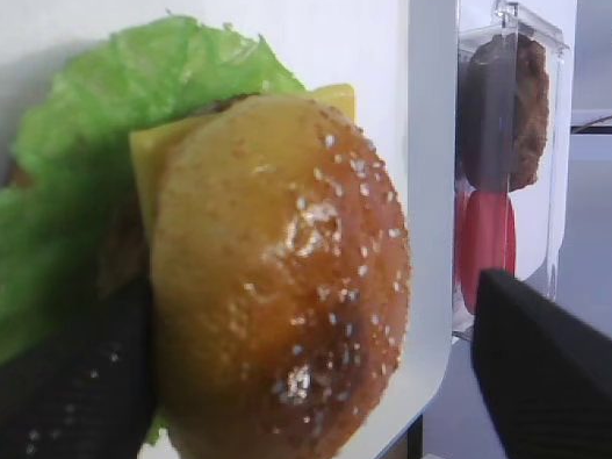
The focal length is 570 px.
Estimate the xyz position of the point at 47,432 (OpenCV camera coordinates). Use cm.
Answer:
(-3.2, 2.5, 7.3)

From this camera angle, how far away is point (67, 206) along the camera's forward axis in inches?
4.83

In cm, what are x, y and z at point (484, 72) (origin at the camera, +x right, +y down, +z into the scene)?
(10.2, -9.0, 32.1)

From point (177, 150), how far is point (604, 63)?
146.0 centimetres

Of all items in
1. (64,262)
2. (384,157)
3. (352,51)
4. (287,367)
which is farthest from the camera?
(384,157)

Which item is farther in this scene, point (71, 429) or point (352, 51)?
point (352, 51)

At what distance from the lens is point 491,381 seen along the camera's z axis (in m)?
0.113

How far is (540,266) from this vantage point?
0.437 meters

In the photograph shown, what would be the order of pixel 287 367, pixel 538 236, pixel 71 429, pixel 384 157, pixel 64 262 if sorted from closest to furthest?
1. pixel 71 429
2. pixel 287 367
3. pixel 64 262
4. pixel 384 157
5. pixel 538 236

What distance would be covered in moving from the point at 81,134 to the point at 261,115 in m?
0.040

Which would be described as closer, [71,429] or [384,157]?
[71,429]

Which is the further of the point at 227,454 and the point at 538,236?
the point at 538,236

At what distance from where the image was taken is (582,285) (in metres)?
1.588

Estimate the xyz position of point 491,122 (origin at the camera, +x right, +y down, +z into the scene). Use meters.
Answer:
(0.105, -0.060, 0.319)

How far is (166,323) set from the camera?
4.09 inches

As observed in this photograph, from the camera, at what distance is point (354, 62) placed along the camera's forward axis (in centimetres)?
25.7

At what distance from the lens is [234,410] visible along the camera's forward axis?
0.102 metres

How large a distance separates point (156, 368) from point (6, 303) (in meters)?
0.035

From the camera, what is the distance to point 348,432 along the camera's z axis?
12.3cm

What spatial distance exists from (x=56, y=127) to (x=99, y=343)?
0.050 meters

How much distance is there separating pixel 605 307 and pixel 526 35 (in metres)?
1.476

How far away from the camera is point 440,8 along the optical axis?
11.66 inches

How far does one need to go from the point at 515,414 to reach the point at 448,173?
0.737 ft
